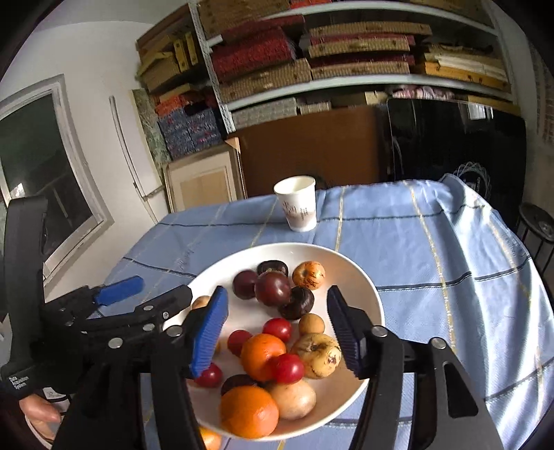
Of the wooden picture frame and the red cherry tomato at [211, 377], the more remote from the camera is the wooden picture frame.
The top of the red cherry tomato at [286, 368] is 6.1 cm above the table.
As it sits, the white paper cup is 8.1 cm tall.
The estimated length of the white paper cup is 10.3 cm.
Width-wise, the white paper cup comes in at 6.1 cm.
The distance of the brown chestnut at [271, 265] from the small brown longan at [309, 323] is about 10.9 cm.
